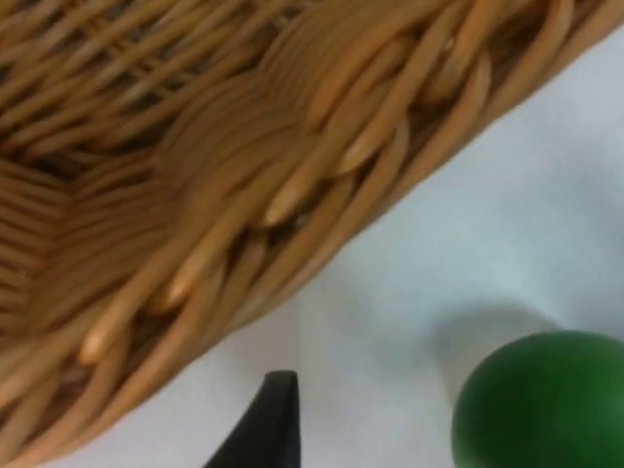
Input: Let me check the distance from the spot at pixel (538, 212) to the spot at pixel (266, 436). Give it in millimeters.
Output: 83
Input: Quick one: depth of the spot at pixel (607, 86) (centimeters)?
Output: 13.9
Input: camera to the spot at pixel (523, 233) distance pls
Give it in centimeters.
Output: 13.9
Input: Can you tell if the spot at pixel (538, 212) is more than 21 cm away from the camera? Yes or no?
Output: no
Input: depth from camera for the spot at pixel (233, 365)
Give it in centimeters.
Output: 13.2
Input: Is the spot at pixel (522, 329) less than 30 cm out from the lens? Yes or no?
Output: yes
